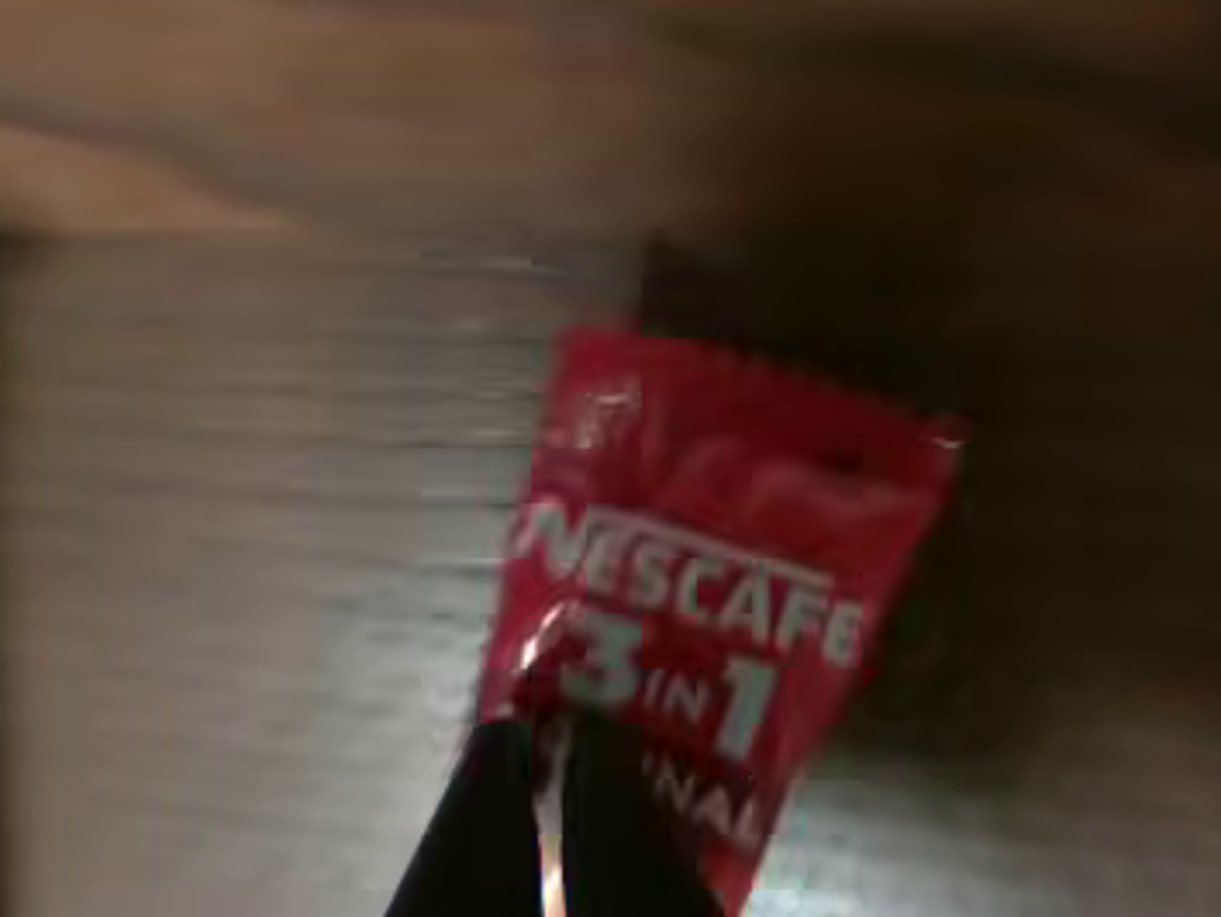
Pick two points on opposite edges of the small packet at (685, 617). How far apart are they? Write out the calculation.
Real span ≈ 3.0 cm
Edge pixels: (506, 561), (861, 673)
Span in pixels = √((861 − 506)² + (673 − 561)²) = 372 px
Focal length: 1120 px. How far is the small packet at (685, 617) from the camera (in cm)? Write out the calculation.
Distance = focal length × real span / span in pixels = 1120 × 3.0 / 372 = 9.0 cm
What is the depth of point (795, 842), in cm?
10.6
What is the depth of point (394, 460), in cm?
11.3
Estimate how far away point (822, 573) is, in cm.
8.7
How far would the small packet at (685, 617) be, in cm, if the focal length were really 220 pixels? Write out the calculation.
Distance = focal length × real span / span in pixels = 220 × 3.0 / 372 = 1.8 cm
